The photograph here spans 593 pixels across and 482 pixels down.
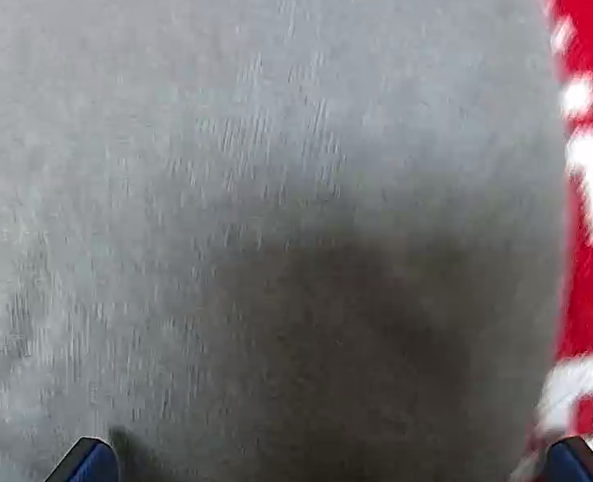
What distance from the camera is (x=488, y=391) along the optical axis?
104 millimetres

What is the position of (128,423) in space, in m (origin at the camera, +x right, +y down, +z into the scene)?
(-0.041, 0.043, 0.113)

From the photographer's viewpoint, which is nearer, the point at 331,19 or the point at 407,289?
the point at 407,289

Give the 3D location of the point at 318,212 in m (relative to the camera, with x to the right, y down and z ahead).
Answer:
(0.005, -0.007, 0.120)

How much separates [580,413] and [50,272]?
14.0 centimetres

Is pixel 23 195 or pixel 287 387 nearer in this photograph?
pixel 287 387

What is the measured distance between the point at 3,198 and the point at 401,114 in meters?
0.118

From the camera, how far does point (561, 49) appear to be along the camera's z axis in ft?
0.418

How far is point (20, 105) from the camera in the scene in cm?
14.8

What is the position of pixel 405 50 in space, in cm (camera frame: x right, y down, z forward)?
(2.9, -5.3, 13.1)

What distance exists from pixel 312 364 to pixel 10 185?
106 mm

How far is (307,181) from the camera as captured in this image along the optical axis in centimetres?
12.2

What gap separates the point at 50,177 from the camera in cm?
13.5

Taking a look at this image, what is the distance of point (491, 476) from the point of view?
0.324 feet

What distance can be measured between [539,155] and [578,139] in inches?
0.55

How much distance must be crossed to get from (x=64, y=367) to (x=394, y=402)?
0.083 metres

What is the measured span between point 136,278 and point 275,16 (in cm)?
8.5

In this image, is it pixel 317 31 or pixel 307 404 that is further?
pixel 317 31

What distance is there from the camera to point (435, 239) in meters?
0.114

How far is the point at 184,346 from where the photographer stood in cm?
11.6

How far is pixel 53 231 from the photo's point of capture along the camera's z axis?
130 millimetres
